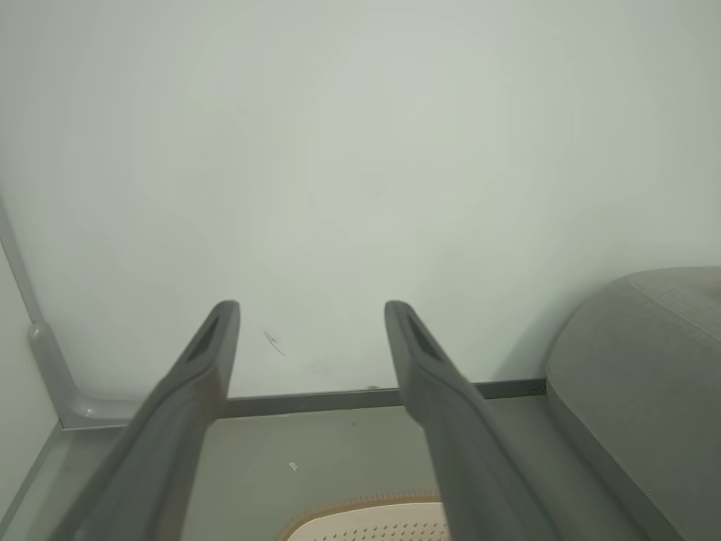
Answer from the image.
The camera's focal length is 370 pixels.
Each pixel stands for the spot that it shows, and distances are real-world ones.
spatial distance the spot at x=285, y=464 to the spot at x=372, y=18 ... 66.9 centimetres
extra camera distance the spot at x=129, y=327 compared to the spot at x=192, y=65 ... 14.3 centimetres
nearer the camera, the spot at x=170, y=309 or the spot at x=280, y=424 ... the spot at x=170, y=309
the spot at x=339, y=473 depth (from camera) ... 61.9 centimetres
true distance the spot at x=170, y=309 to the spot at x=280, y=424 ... 30.4 centimetres
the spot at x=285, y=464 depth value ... 61.8 centimetres
